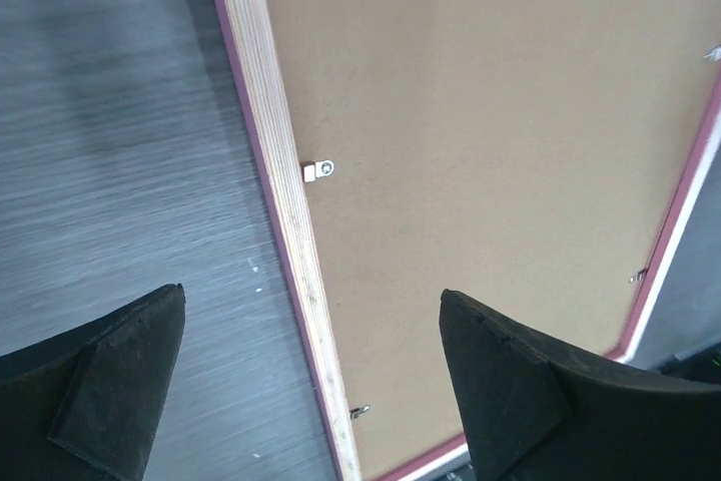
(1) sideways move needed to align with the small metal clip near column 357, row 411 in m? Digits only. Positive means right.
Solution: 0.033
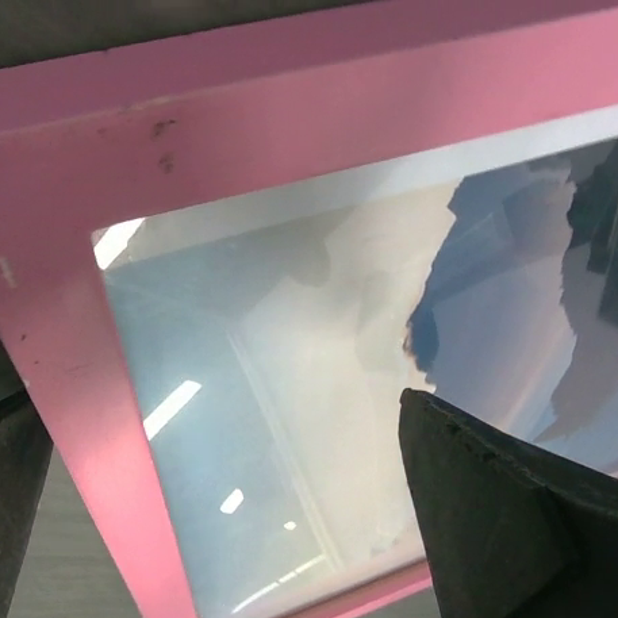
(2) sideways move needed to align with the pink bar near column 81, row 142 in m? Digits only. Use signs: + is right.
Solution: -0.020
